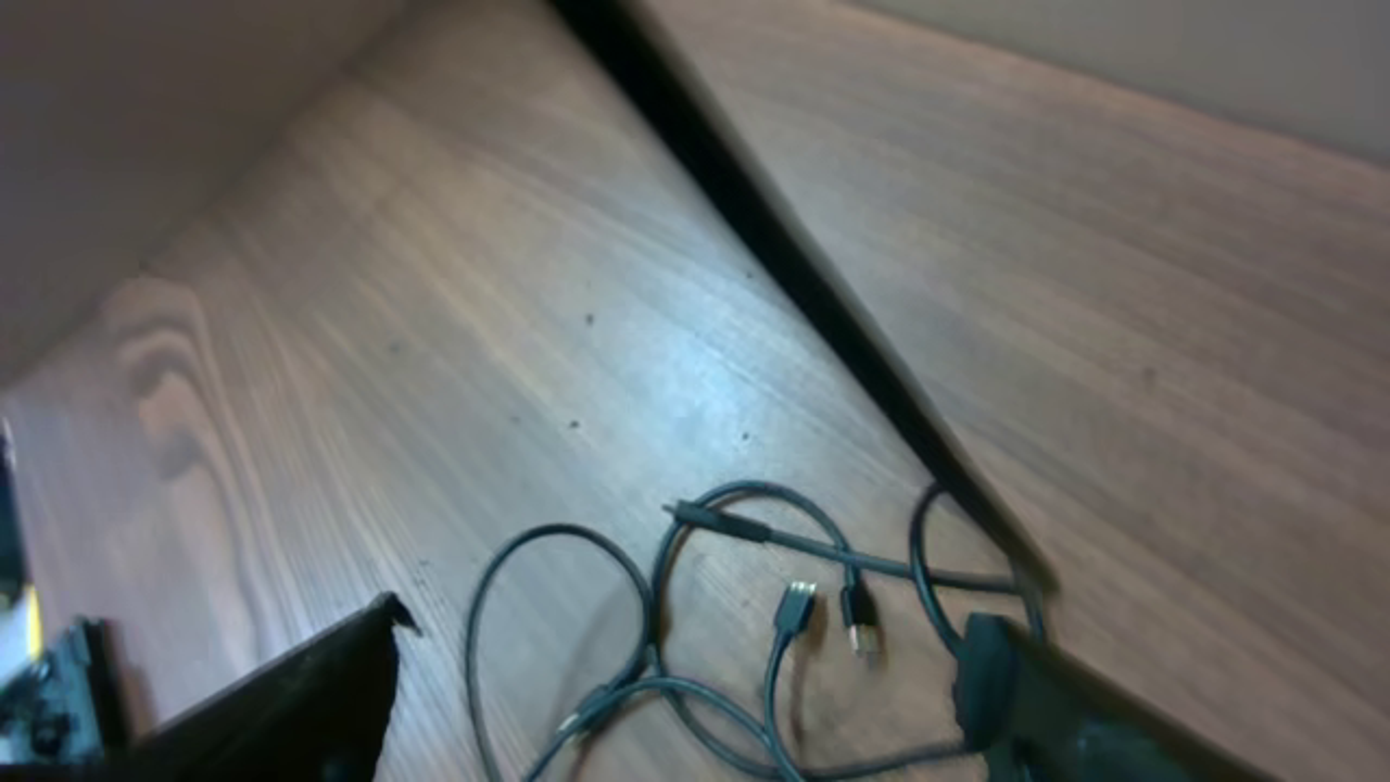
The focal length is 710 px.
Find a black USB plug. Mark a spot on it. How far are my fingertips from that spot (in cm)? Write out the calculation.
Where the fingertips would meet: at (686, 648), depth ≈ 9.5 cm
Black USB plug: at (856, 600), depth ≈ 34.5 cm
Forward = object depth - fingertip depth = 34.5 - 9.5 = 25.0 cm
Right of the fingertips ≈ 8.3 cm
Down from the fingertips ≈ 6.9 cm
Distance = √(forward² + right² + down²) = √(25.0² + 8.3² + 6.9²) = 27.2 cm
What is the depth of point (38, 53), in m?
0.623
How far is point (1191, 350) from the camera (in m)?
0.341
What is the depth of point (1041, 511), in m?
0.334
